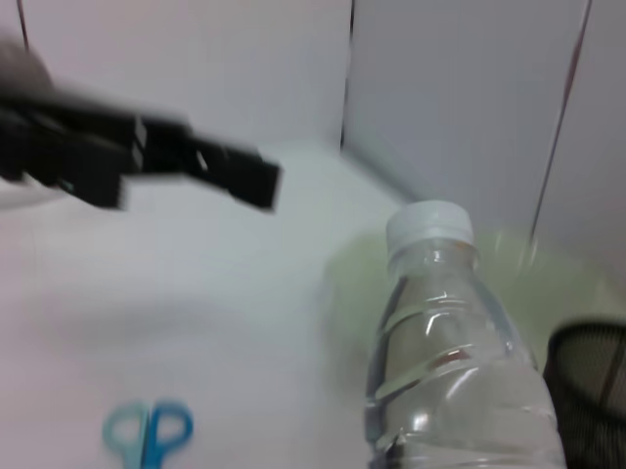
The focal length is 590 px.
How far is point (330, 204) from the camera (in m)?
0.685
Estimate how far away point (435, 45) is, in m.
0.636
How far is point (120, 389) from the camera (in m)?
0.397
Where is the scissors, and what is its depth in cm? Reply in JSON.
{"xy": [142, 453], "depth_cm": 34.5}
